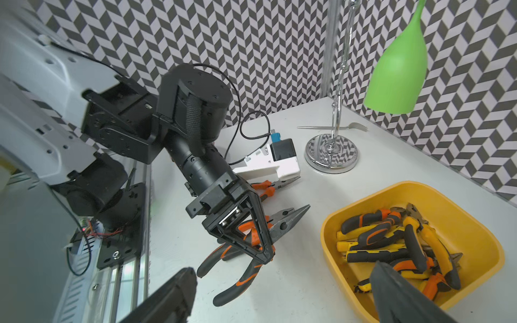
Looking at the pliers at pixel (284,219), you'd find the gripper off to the left in this shot.
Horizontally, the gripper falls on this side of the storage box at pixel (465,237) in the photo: left
